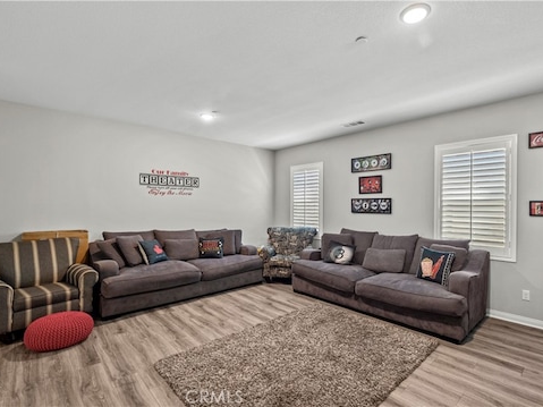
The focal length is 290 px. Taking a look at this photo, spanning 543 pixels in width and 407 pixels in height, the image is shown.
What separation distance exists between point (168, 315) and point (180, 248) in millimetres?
1277

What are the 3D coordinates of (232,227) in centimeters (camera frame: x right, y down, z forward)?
(-76, 48, 603)

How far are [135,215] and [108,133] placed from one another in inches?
51.6

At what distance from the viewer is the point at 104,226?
15.1ft

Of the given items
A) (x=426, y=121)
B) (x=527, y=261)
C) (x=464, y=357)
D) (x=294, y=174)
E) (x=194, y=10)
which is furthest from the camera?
(x=294, y=174)

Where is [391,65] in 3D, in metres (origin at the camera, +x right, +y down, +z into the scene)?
(1.10, -1.26, 2.59)

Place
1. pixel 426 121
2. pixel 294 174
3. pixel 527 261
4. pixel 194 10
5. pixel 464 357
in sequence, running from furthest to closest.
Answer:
pixel 294 174 > pixel 426 121 > pixel 527 261 > pixel 464 357 > pixel 194 10

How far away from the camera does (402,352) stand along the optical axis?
2.59 m

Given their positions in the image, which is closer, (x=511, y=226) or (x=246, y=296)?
(x=511, y=226)

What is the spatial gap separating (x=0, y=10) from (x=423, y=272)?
4.39 metres

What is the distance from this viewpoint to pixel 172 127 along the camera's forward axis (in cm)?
493

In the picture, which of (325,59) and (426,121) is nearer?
(325,59)

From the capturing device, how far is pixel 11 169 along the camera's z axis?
3.92m

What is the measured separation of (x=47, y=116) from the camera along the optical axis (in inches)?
163

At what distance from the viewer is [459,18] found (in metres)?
1.90

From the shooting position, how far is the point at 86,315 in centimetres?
307

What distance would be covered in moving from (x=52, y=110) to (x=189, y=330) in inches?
136

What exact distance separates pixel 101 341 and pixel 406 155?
4395 mm

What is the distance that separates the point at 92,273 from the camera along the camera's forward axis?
348cm

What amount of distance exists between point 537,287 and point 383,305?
1675mm

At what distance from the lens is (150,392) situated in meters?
2.18

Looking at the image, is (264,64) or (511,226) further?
(511,226)

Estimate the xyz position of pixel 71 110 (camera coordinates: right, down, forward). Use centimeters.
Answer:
(-269, -126, 421)
